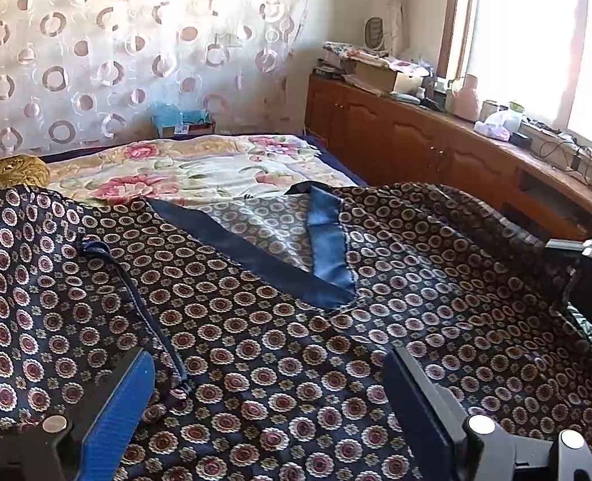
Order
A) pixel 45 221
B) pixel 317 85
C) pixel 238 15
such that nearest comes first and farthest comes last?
pixel 45 221 → pixel 238 15 → pixel 317 85

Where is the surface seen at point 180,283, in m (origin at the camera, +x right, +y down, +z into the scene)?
(-0.091, 0.034, 0.266)

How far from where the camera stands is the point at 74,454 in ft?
0.176

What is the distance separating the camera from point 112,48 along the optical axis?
149.3 centimetres

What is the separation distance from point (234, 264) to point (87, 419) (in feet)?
0.762

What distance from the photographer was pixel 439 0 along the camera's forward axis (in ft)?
5.145

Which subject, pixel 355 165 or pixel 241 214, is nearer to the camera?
pixel 241 214

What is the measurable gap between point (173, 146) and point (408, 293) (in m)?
1.208

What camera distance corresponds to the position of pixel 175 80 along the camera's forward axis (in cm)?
177.9

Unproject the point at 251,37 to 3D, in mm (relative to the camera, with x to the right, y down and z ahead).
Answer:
(-238, -1203, 1821)

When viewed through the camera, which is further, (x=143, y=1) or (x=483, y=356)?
(x=143, y=1)

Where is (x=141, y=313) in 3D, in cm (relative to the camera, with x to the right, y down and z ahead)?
(-10.9, 5.1, 22.8)

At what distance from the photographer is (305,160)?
1.337 meters

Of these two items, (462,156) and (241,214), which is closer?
(241,214)

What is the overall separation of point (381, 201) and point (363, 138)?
156.1 cm

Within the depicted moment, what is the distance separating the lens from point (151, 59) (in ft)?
5.400

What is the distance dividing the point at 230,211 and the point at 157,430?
0.251m

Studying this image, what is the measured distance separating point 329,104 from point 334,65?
254 mm

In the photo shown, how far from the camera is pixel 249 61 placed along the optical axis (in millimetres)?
1896

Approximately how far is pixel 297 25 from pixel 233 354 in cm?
219.8

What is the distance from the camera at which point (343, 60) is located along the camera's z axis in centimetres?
187.7

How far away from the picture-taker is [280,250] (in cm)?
32.5

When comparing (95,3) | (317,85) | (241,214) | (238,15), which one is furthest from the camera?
(317,85)
